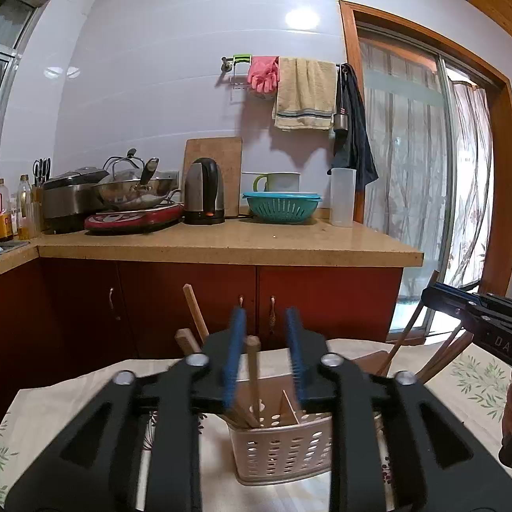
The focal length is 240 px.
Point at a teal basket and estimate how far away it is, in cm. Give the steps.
Position in the image: (273, 206)
Edge pixels: (249, 206), (316, 208)
Apparent span = √((316 - 249)² + (208 - 206)²) = 67 px
True span ≈ 22.8 cm
Depth = focal length × true span / apparent span = 240 × 22.8 / 67 = 81.7 cm
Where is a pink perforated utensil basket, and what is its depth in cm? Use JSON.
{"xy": [273, 454], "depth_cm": 16.8}
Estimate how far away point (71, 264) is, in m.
0.531
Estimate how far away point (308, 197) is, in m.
0.765
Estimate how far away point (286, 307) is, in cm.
55.7
